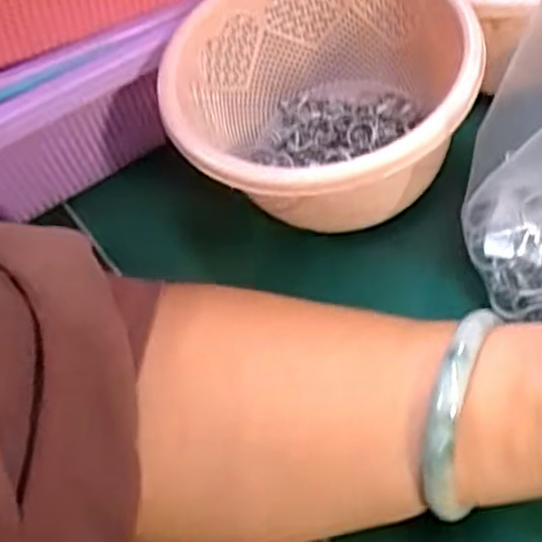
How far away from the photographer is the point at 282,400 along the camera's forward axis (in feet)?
0.852

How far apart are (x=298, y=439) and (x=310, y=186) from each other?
0.314ft

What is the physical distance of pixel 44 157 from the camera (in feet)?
1.284

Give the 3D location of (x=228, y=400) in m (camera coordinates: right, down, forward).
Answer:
(-0.012, 0.042, 0.266)

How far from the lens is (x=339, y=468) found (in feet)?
0.830

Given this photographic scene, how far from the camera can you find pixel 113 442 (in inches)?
10.58

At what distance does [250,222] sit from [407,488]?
0.193m

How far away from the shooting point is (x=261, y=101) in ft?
1.332

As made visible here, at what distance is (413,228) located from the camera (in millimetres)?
364

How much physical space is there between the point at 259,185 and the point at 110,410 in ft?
0.316

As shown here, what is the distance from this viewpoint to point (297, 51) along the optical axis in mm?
402

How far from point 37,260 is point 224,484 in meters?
0.100

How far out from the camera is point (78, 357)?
0.261m

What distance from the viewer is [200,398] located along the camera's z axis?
27.0 centimetres

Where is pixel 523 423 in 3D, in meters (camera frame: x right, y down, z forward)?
(0.080, 0.047, 0.227)

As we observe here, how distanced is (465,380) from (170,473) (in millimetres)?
106

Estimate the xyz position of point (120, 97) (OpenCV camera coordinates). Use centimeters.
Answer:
(-7.7, -9.2, 38.2)

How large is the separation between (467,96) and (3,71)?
0.730 ft
